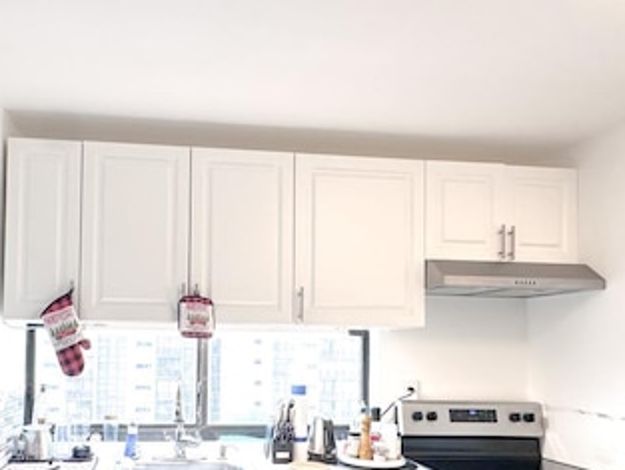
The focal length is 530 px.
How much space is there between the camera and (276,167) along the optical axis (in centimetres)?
238

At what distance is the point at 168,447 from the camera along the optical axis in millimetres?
2294

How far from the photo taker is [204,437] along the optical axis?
244cm

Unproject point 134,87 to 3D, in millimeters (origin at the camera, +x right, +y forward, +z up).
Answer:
(-665, 1979, 531)

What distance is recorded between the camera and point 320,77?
6.63 feet

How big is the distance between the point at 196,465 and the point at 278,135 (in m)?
1.52

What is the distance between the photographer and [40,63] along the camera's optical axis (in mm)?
1766

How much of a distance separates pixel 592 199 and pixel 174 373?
6.67ft

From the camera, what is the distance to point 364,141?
8.66ft

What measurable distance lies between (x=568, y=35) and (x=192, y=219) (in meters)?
1.35

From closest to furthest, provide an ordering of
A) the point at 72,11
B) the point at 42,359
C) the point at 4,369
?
the point at 72,11 < the point at 4,369 < the point at 42,359

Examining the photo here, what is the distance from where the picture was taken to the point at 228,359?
101 inches

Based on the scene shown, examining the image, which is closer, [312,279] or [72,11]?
[72,11]

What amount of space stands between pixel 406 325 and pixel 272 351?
658 millimetres

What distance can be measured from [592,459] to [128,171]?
7.61 feet

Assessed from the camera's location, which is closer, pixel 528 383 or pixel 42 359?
pixel 42 359

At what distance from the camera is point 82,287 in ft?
6.60

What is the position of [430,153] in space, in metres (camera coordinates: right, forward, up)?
(0.51, 2.82, 0.35)

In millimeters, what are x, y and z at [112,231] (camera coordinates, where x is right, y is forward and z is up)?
(-820, 2089, 18)

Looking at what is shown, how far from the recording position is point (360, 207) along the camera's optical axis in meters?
2.47

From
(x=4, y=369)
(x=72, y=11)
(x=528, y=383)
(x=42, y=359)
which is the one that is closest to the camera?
(x=72, y=11)

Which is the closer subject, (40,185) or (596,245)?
(40,185)

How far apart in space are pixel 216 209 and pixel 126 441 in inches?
44.2
